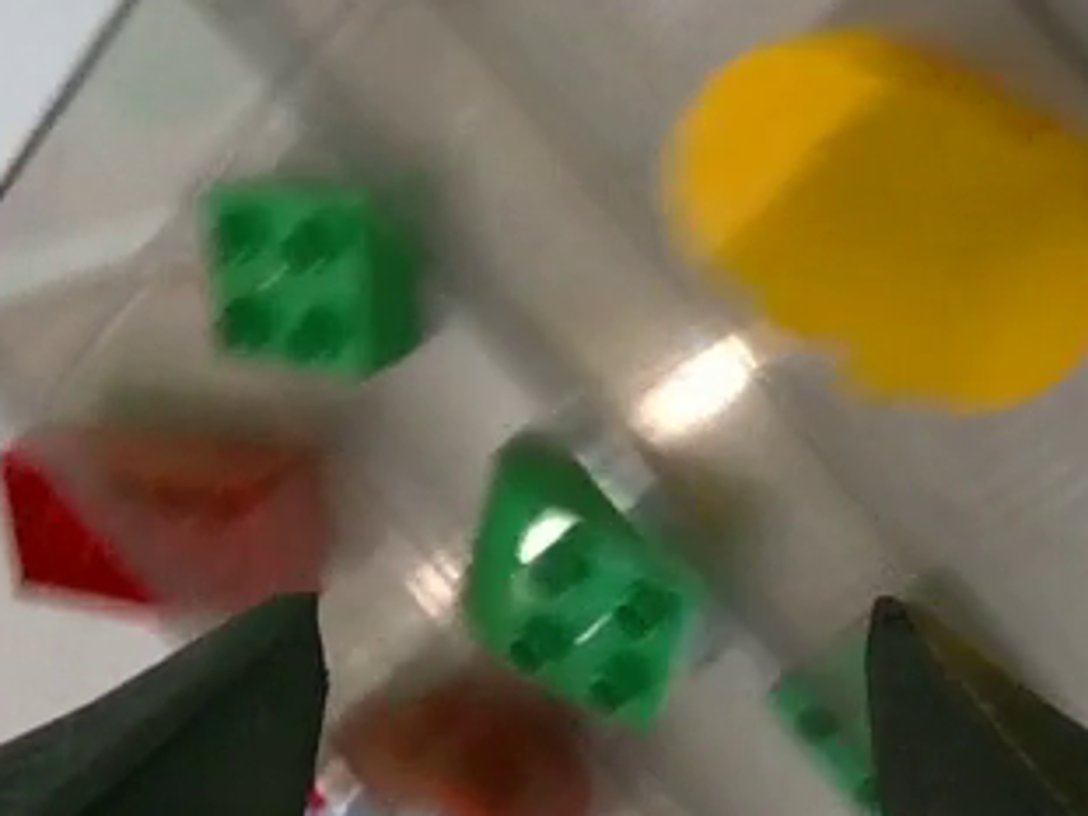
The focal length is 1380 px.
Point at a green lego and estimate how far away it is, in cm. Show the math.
Pixel: (578, 597)
Opposite edges: (487, 510), (670, 688)
Size in the image = sqrt((670 - 487)^2 + (688 - 510)^2) = 255 px
True size: about 4.5 cm
Depth = focal length * true size / size in the image = 1380 * 4.5 / 255 = 24.4 cm
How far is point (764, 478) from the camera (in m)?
0.240
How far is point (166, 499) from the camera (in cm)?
25.5
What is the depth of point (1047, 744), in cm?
10.0
